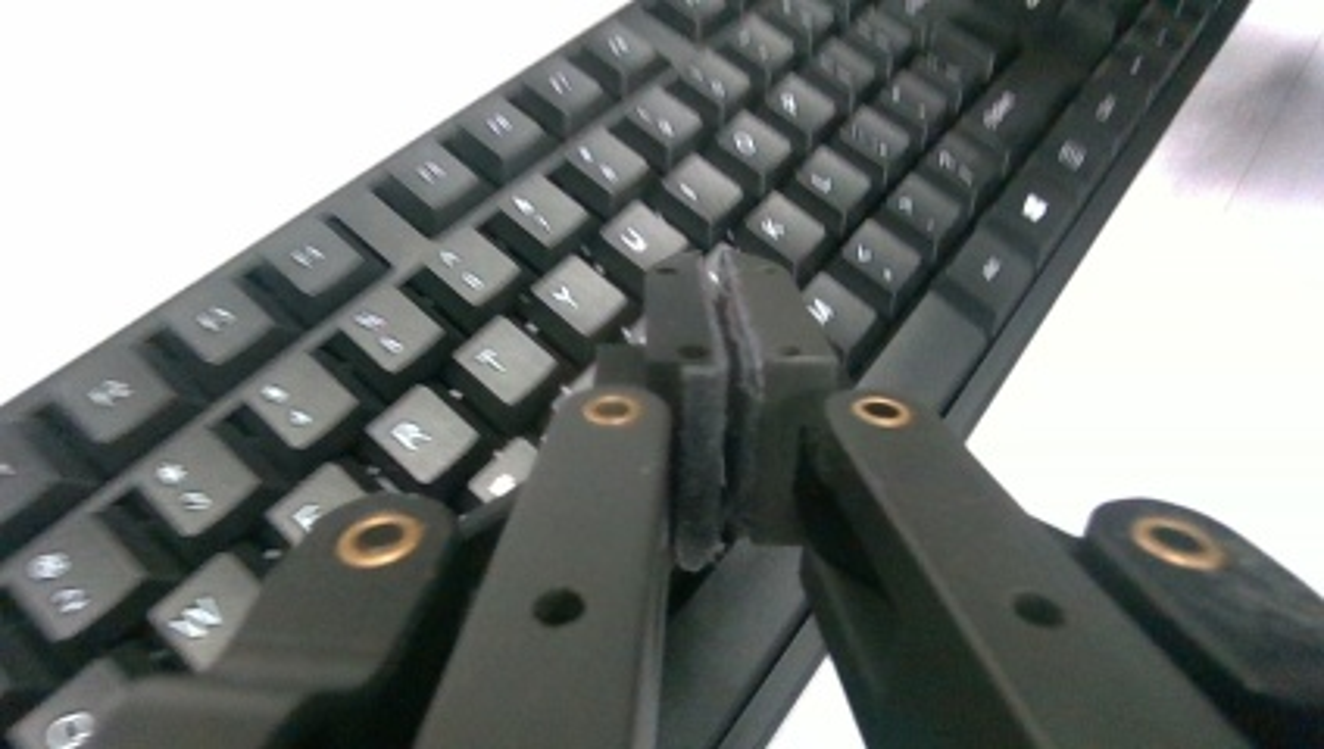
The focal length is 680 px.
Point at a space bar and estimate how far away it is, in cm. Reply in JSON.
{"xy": [932, 354], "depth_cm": 13.4}
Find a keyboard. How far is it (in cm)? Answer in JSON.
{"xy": [907, 141], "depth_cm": 15.7}
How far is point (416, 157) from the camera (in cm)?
13.7
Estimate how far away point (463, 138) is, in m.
0.142
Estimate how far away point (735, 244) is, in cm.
14.0
